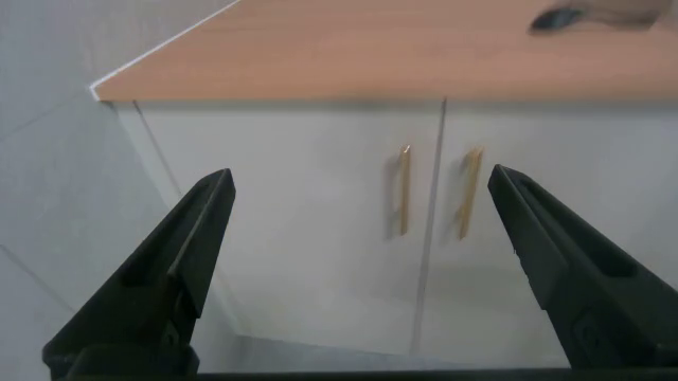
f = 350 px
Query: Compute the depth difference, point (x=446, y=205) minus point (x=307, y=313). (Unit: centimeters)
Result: Approximately -26.8 cm.
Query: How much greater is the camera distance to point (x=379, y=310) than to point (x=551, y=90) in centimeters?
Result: It's 35.5 cm deeper.
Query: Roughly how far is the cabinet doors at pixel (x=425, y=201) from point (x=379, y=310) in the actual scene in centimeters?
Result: The distance is about 31.6 cm.
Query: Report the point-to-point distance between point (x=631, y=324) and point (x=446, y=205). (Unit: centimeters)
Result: It comes to 42.2 cm.
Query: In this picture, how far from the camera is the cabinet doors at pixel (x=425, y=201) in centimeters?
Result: Maybe 48.2 cm.
